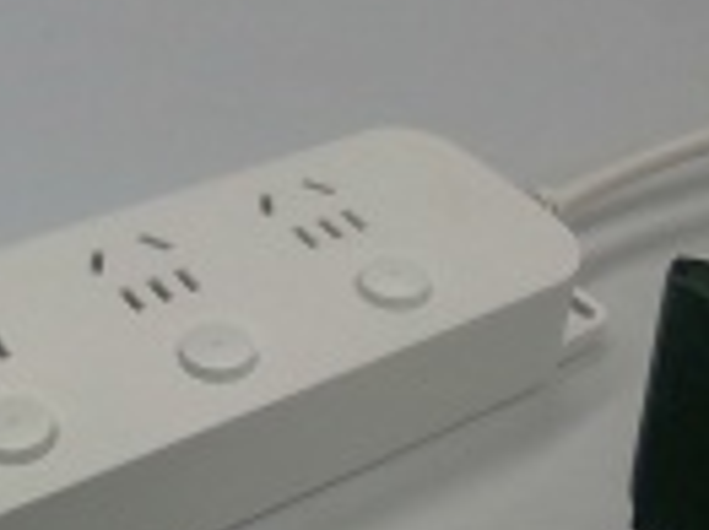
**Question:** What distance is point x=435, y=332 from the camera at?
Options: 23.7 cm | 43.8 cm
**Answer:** 23.7 cm

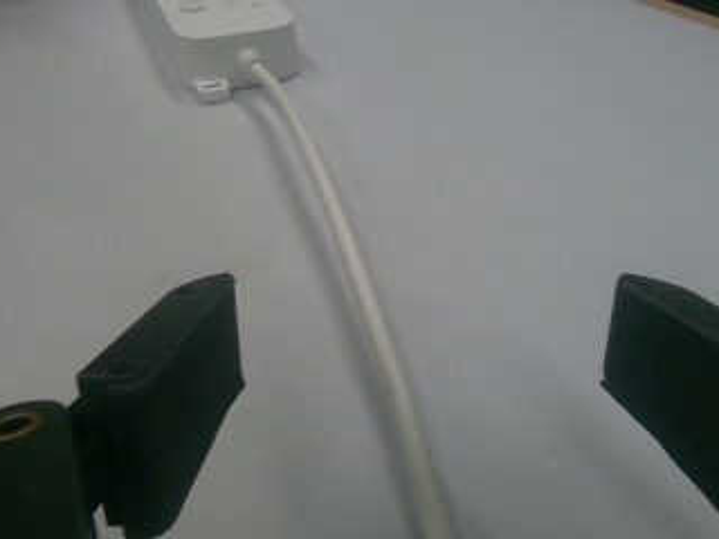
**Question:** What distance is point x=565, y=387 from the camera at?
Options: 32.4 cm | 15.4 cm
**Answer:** 15.4 cm

